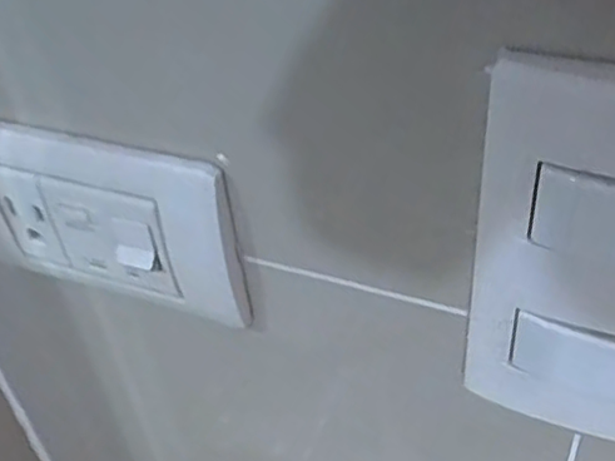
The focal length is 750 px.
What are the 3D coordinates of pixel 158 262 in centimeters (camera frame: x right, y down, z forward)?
(-4.9, 1.1, 24.9)

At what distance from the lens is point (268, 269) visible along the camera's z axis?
0.809 feet

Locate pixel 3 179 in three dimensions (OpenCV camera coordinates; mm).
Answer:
(-104, -17, 259)

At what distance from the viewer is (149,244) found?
24.6 cm

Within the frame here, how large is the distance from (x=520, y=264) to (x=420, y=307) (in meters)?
0.047

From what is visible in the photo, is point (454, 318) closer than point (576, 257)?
No

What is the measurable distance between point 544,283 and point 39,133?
162 millimetres

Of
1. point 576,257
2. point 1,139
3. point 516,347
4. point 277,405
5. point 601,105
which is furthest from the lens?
point 277,405

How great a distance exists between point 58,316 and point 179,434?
0.280 ft

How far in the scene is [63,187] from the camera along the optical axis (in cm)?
24.8

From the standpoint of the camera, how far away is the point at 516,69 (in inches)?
6.16

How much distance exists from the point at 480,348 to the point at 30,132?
15.7 cm

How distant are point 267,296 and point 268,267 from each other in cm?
1.5

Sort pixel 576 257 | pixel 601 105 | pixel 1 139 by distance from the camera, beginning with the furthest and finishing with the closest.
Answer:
pixel 1 139 → pixel 576 257 → pixel 601 105

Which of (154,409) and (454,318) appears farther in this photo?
(154,409)

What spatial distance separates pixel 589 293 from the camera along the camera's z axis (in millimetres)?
182

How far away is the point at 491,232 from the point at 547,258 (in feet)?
0.049

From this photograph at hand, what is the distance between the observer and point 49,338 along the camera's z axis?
34.8 cm

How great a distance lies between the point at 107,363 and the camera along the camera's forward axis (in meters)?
0.343

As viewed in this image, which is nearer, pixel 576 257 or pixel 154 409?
pixel 576 257

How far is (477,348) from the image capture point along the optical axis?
21.7 cm

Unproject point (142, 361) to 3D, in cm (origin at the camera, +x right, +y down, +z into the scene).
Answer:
(-7.2, 5.7, 32.9)

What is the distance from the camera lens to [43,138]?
0.243 metres
